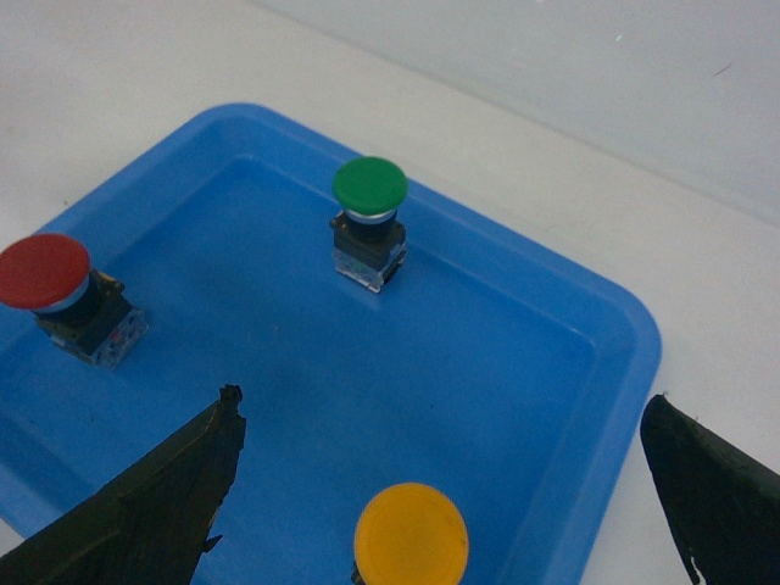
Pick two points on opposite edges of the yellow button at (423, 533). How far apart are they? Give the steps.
Actual size ≈ 3.6 cm
Opposite edges: (355, 533), (467, 533)
Size in pixels = 467 - 355 = 112 px
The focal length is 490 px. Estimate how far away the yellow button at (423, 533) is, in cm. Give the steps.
Distance from the camera = focal length · actual size / size in pixels = 490 · 3.6 / 112 = 15.8 cm
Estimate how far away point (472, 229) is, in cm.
29.2
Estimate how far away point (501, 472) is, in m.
0.247
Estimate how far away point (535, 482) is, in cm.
24.5
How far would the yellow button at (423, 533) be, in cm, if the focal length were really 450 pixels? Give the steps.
Distance from the camera = focal length · actual size / size in pixels = 450 · 3.6 / 112 = 14.5 cm
